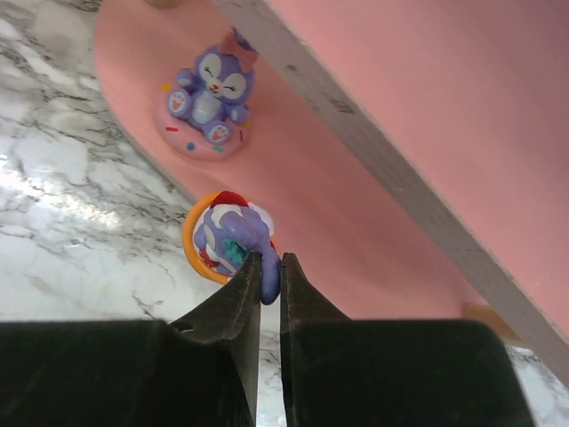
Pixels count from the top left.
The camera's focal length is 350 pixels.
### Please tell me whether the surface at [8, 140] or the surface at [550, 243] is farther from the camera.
The surface at [8, 140]

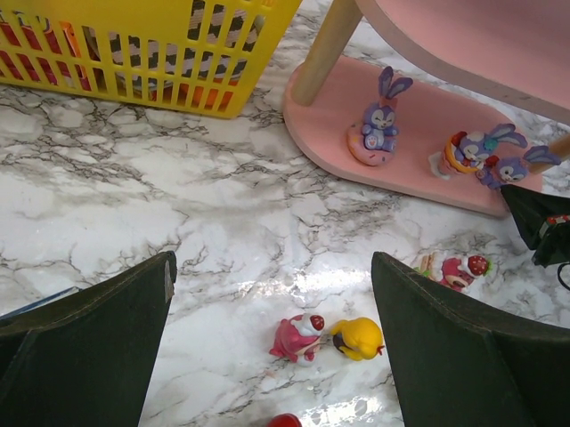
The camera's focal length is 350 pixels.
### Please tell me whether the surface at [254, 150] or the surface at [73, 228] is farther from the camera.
The surface at [254, 150]

